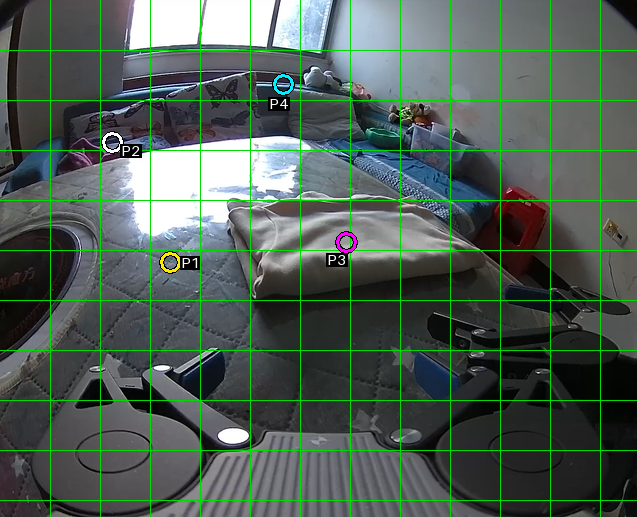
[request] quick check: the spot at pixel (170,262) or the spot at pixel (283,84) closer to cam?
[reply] the spot at pixel (170,262)
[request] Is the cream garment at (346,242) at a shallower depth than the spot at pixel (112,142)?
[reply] yes
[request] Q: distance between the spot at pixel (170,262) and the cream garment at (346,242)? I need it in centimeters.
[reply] 17.2 cm
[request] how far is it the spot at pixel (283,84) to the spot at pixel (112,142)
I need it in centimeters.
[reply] 130.5 cm
